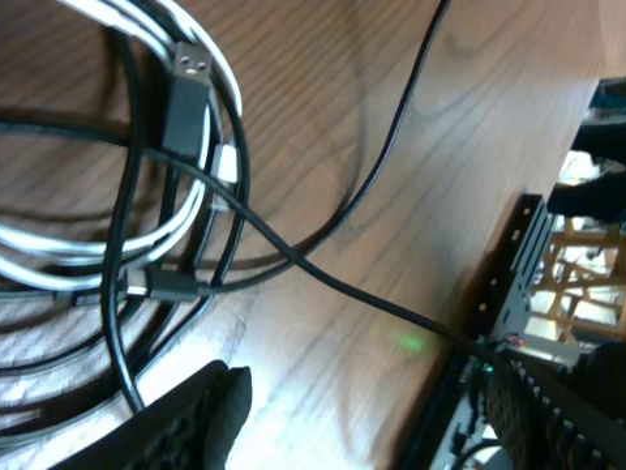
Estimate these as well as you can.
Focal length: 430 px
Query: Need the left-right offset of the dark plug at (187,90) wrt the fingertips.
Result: Left 68 mm
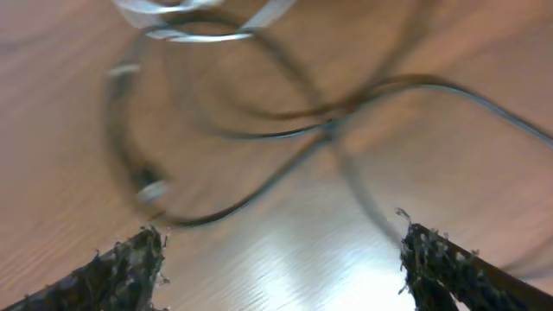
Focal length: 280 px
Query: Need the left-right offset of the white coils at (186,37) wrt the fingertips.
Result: Left 74 mm
